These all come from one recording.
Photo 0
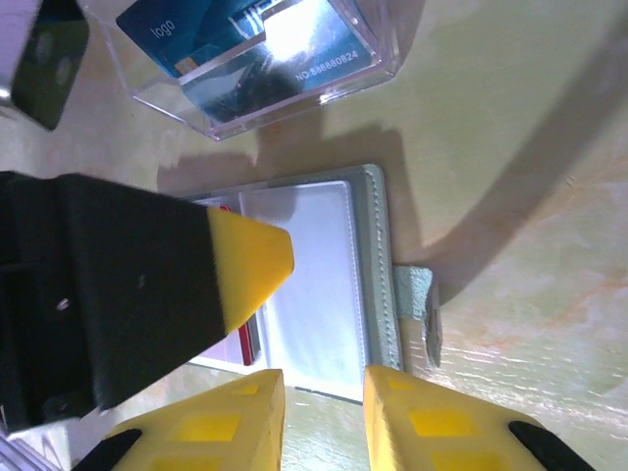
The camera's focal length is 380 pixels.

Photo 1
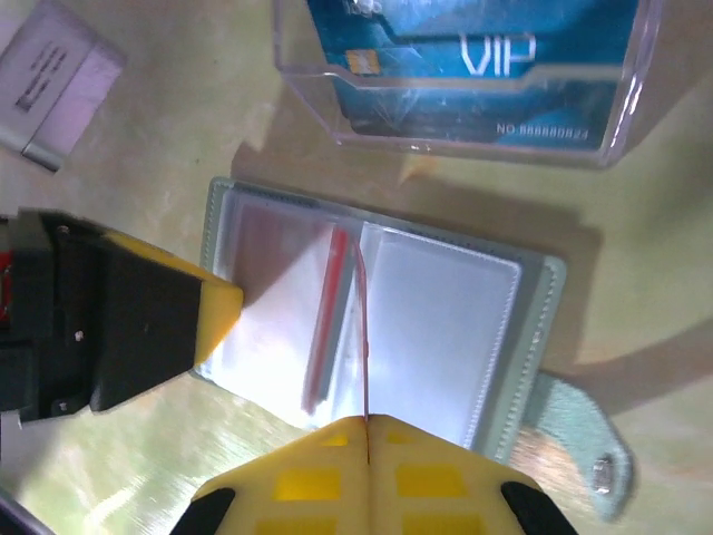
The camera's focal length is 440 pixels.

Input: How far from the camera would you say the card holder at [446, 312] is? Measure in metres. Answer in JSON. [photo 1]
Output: {"answer_m": 0.162}
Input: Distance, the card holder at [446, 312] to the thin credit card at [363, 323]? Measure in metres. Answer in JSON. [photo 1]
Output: {"answer_m": 0.035}
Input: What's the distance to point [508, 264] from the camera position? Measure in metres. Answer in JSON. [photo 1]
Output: {"answer_m": 0.150}
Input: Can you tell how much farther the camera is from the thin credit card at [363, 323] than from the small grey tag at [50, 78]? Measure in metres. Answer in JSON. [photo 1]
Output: {"answer_m": 0.060}
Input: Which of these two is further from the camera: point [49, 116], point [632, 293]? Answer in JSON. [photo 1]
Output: {"answer": "point [632, 293]"}
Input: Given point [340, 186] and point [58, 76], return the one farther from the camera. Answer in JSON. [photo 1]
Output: {"answer": "point [340, 186]"}
